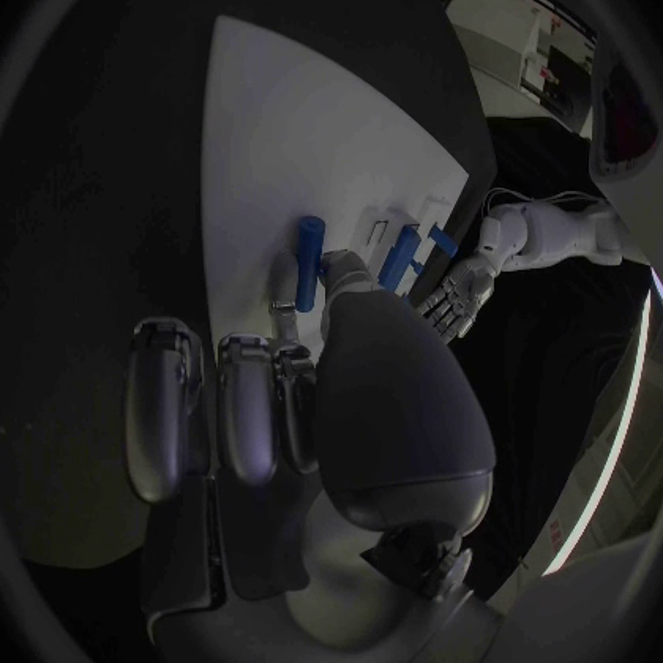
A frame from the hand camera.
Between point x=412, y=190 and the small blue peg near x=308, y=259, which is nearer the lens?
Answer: I'd say the small blue peg near x=308, y=259.
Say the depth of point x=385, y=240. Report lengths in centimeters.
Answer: Roughly 17.3 centimeters from the viewpoint.
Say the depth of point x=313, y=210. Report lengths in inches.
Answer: The camera is 4.6 inches from point x=313, y=210.
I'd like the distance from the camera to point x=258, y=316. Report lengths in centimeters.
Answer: About 13.6 centimeters.
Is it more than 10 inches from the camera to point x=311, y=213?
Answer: No
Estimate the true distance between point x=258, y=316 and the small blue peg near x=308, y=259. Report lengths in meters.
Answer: Around 0.046 meters.
